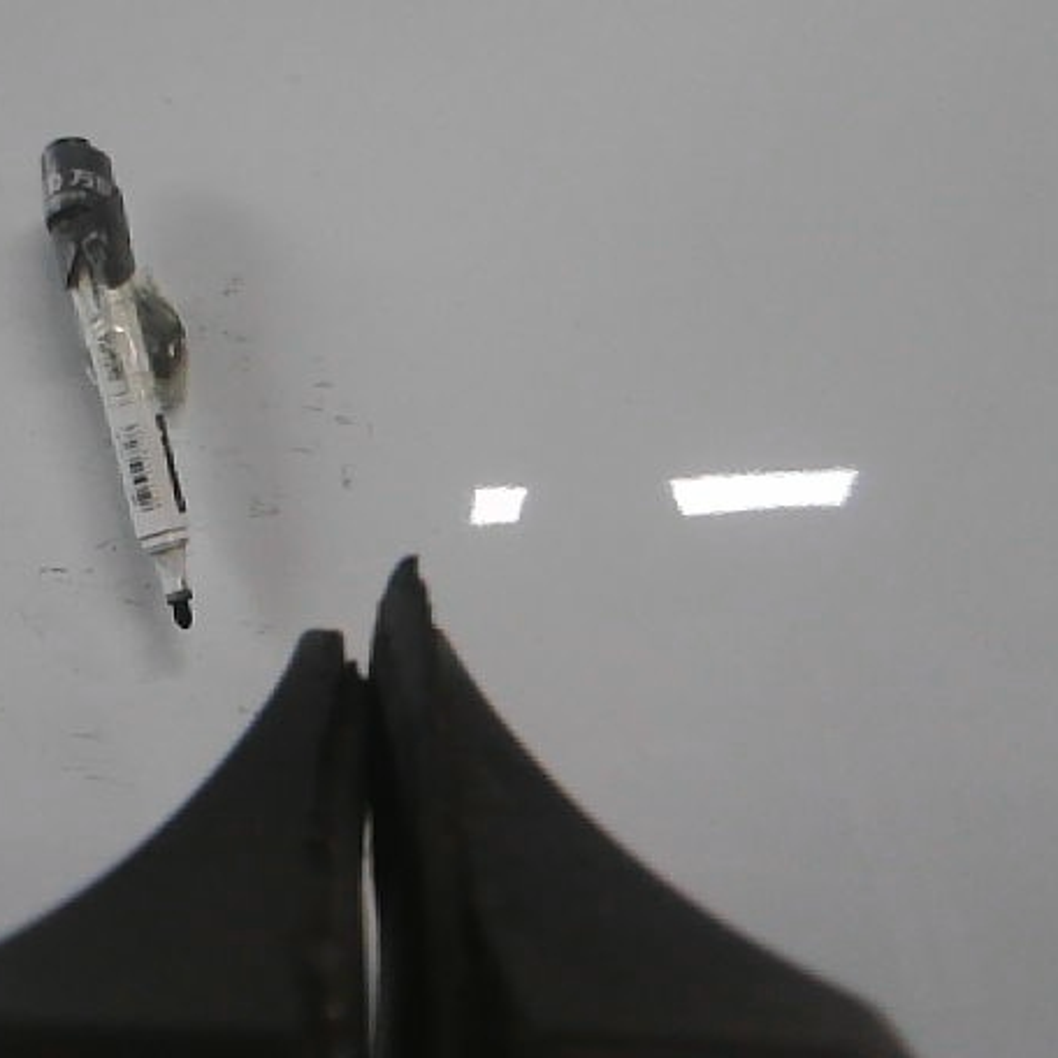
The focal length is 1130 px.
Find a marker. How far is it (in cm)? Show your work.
Location: (121, 305)
Opposite edges: (74, 137), (187, 530)
Span in the image = sqrt((187 - 74)**2 + (530 - 137)**2) = 409 px
True span ~ 11.2 cm
Depth = focal length * true span / span in the image = 1130 * 11.2 / 409 = 30.9 cm
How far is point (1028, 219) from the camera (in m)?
0.34
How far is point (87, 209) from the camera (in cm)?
31.1
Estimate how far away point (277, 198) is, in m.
0.34
